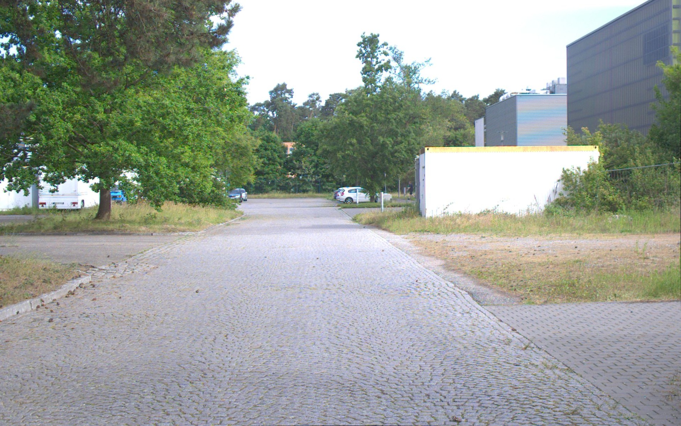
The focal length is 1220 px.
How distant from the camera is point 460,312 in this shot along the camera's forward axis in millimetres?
14554

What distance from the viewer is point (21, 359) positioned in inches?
438

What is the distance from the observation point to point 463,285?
713 inches

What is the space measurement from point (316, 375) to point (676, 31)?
5150 centimetres

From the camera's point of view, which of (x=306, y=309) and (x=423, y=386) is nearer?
(x=423, y=386)

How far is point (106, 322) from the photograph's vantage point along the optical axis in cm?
1407

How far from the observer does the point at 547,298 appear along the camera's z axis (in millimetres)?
16462

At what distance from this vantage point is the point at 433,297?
16.4 m

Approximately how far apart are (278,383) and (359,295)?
7.64 metres

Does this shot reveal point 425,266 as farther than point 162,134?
No

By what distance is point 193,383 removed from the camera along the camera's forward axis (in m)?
9.33

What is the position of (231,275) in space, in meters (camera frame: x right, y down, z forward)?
(-1.85, 1.15, 21.08)

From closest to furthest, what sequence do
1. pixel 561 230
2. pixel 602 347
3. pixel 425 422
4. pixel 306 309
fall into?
pixel 425 422
pixel 602 347
pixel 306 309
pixel 561 230

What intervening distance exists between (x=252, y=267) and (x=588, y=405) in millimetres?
15024

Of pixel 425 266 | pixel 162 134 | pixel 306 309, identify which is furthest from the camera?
pixel 162 134

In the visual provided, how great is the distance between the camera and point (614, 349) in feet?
37.3

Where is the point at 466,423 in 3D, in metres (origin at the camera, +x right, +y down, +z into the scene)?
(0.82, 1.36, 7.75)

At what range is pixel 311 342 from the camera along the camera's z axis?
11.9 metres

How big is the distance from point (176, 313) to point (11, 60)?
2834 cm

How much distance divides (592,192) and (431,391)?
33726mm

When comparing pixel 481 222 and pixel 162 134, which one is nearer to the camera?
pixel 481 222

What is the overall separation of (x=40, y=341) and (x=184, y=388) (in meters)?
3.65

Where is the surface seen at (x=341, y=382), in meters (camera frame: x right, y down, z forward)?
(0.03, 1.33, 9.36)
